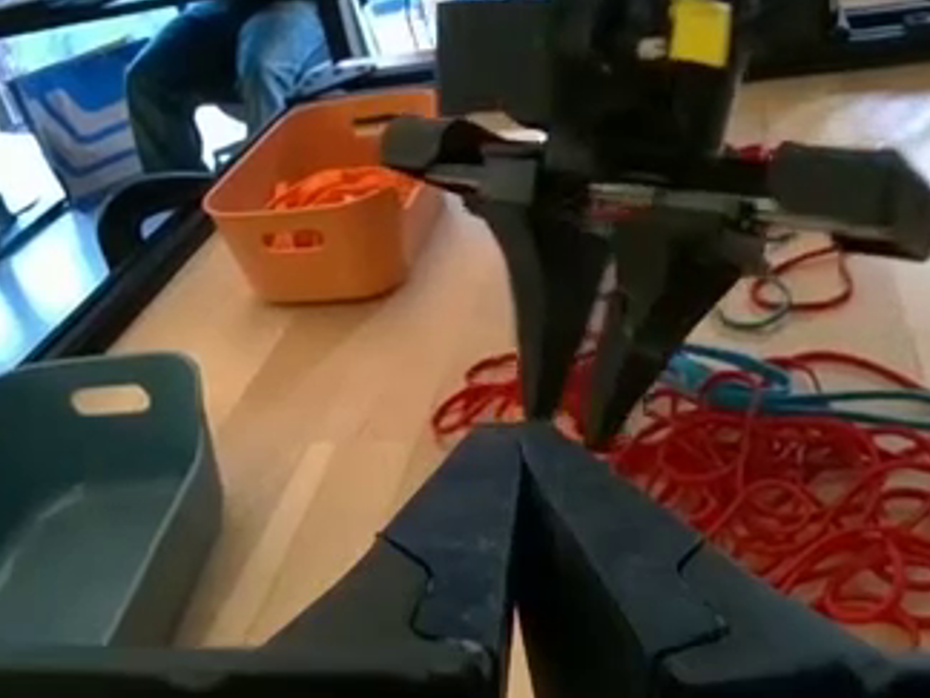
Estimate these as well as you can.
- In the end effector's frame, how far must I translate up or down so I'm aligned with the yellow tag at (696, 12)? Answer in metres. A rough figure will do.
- The up/down offset of the yellow tag at (696, 12) from the tool axis, in gripper coordinates, is 0.04 m up.
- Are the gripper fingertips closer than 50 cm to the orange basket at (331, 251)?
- yes
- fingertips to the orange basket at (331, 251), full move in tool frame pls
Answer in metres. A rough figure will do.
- Measured from the fingertips in the gripper's frame, the orange basket at (331, 251) lies 0.06 m to the left, 0.08 m down and 0.34 m forward.
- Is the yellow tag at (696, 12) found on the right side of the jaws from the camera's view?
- yes
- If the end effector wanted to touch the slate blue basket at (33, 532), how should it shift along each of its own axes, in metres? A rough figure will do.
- The gripper should go 0.17 m to the left, 0.16 m down and 0.22 m forward.
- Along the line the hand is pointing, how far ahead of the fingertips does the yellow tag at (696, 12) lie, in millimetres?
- Roughly 156 mm ahead of the tips.
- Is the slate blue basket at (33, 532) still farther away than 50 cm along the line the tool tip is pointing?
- no
